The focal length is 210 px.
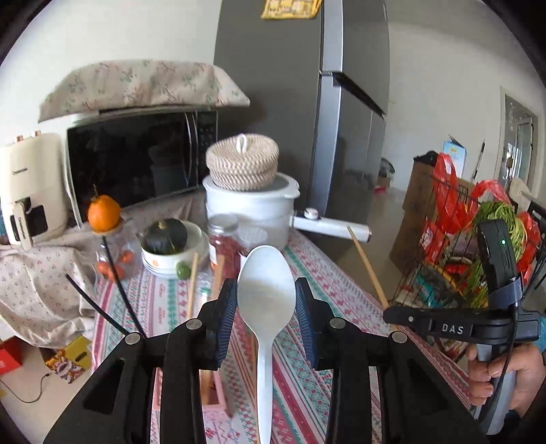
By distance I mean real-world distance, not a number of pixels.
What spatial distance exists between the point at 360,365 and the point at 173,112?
0.615m

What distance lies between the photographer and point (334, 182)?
63.5 cm

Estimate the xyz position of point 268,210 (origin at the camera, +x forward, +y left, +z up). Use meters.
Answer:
(0.451, -0.004, 0.042)

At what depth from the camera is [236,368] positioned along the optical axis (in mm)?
275

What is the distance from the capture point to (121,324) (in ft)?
0.987

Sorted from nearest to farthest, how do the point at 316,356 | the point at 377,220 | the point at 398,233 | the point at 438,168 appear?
the point at 316,356
the point at 438,168
the point at 398,233
the point at 377,220

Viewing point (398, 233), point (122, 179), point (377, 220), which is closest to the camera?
point (122, 179)

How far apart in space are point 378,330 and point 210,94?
0.718 meters

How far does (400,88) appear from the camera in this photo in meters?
1.926

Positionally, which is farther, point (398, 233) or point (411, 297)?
point (398, 233)

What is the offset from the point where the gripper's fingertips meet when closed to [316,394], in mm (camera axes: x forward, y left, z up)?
(106, -74, -210)

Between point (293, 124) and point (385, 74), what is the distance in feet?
2.695

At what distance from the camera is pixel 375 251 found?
1.233 m

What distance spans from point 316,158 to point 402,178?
2.531 m

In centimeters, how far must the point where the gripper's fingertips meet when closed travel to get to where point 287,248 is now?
46.0

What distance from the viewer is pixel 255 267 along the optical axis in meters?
0.132

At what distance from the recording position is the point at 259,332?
11.2cm

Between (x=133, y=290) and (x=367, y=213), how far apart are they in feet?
4.651

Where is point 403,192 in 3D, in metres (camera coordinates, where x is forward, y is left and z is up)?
(2.449, -1.912, 0.537)

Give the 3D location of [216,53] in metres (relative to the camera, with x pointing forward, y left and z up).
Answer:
(0.687, 0.230, 0.812)

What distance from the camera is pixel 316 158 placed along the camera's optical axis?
2.008 ft

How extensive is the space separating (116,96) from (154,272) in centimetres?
41.8

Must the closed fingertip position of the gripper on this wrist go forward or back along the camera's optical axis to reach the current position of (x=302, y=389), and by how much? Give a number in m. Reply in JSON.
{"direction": "forward", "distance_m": 0.116}

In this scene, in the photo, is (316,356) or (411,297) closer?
(316,356)

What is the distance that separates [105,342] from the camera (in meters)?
0.255

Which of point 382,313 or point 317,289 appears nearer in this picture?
point 382,313

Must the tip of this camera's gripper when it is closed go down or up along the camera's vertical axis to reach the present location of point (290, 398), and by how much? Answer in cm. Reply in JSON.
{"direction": "down", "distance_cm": 21.0}
